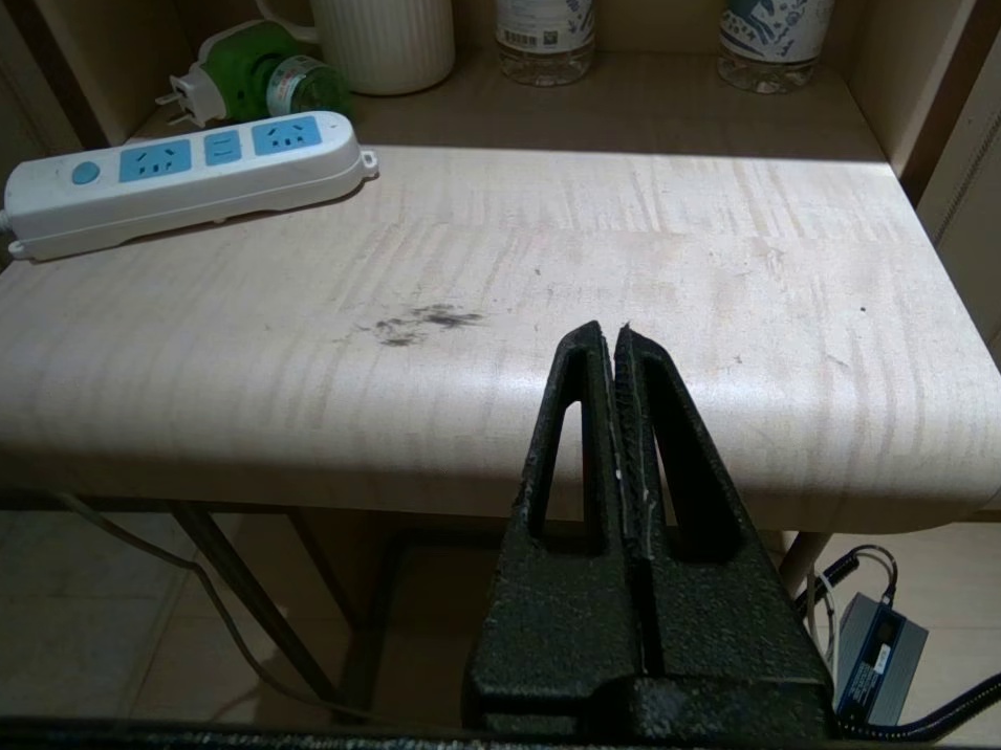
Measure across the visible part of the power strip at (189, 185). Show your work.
True span ≈ 4.7 cm
Opposite edges: (180, 136), (196, 223)
Span in the image = √((196 − 180)² + (223 − 136)²) = 88 px
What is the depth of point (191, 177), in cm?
34.5
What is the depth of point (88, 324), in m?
0.313
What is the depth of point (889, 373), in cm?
30.0
